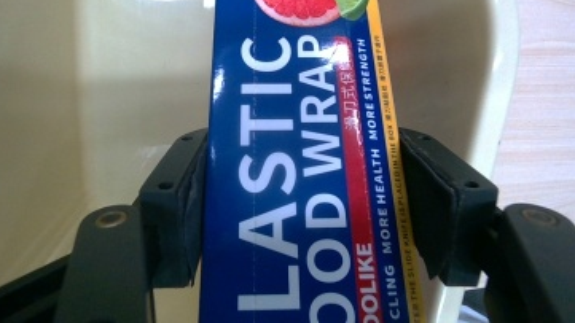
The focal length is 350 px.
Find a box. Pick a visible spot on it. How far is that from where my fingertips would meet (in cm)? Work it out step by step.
Where the fingertips would meet: at (298, 155), depth ≈ 11.4 cm
Box: at (309, 260), depth ≈ 8.0 cm
Forward = object depth - fingertip depth = 8.0 - 11.4 = -3.4 cm
Right of the fingertips ≈ 0.0 cm
Down from the fingertips ≈ 2.2 cm
Straight-line distance = √(forward² + right² + down²) = √((-3.4)² + 0.0² + 2.2²) = 4.0 cm
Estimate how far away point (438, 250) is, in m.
0.08
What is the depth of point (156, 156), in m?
0.23
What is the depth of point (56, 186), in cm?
18.0
